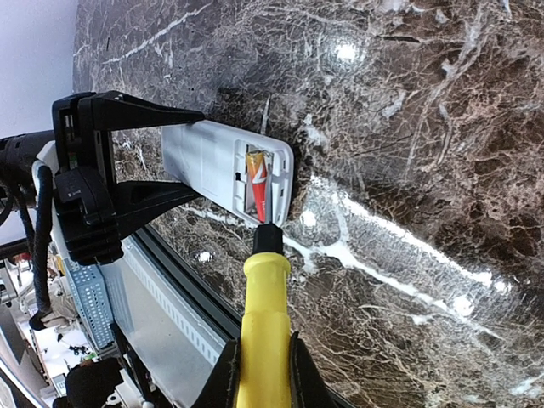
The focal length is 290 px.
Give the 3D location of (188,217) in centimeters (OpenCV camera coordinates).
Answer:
(-7.1, 1.2, 26.5)

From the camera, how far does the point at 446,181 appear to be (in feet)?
0.36

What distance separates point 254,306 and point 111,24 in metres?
0.41

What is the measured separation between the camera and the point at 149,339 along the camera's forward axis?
1.615ft

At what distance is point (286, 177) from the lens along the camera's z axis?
15.9cm

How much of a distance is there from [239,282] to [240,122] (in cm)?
12.7

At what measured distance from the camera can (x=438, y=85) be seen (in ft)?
0.33

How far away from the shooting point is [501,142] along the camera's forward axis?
8.8 centimetres

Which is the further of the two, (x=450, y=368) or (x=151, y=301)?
(x=151, y=301)

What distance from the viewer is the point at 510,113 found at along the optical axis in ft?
0.27

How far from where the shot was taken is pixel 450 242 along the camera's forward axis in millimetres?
113

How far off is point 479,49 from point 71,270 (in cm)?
83.4

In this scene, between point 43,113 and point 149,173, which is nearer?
point 149,173

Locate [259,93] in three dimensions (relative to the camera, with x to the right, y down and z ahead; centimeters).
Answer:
(-0.3, -6.9, 17.0)

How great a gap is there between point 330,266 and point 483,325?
9.3 cm

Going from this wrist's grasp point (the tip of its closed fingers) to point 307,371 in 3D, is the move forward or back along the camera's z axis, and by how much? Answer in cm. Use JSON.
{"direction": "back", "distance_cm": 2.5}

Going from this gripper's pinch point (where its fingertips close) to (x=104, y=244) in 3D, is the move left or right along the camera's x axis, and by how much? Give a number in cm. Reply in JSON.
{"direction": "left", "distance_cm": 6.7}

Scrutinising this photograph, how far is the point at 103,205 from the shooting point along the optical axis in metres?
0.10

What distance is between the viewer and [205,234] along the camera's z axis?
0.25m

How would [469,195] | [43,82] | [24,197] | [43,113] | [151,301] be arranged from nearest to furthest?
1. [469,195]
2. [24,197]
3. [151,301]
4. [43,82]
5. [43,113]

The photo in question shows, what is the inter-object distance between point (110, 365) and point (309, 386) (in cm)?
271.0

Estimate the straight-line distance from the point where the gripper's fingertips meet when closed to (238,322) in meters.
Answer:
0.17

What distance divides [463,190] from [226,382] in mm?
115

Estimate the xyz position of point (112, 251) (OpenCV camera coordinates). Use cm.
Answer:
(-6.5, 2.0, 11.2)

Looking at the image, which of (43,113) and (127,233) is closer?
(127,233)

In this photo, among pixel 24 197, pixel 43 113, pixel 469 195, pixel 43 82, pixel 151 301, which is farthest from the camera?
pixel 43 113

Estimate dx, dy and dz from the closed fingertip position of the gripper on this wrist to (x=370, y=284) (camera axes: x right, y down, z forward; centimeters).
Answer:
(5.8, -0.8, 5.5)
